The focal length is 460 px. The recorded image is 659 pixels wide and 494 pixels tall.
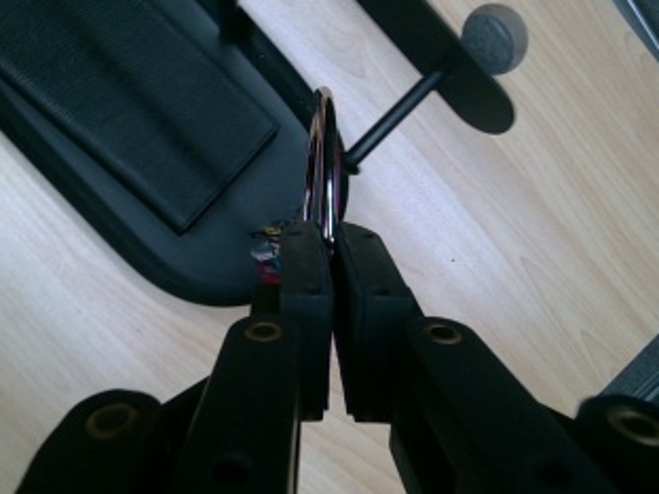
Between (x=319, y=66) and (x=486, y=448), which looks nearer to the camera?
(x=486, y=448)

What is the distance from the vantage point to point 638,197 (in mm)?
364

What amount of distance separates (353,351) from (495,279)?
28.7 cm

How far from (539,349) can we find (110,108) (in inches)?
13.66

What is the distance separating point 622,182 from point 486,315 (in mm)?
143

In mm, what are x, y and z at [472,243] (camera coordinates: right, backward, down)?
(101, -340, -2)

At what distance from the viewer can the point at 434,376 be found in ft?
0.212

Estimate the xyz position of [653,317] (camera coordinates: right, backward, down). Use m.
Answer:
(0.247, -0.373, 0.054)

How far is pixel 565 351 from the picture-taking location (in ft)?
1.182

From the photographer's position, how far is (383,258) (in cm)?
9.5

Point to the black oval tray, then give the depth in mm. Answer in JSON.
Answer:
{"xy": [129, 233], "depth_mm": 291}

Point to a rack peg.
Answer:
[391,119]

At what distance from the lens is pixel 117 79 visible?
0.928ft

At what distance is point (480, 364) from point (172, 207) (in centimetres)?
26.2

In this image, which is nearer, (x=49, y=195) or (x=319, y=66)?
(x=49, y=195)

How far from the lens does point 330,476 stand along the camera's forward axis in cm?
32.9

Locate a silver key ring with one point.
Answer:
(322,159)

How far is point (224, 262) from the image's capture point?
30.4 cm

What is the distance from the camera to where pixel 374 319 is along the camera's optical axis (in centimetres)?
8.1

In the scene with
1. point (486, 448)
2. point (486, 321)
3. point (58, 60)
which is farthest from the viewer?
point (486, 321)
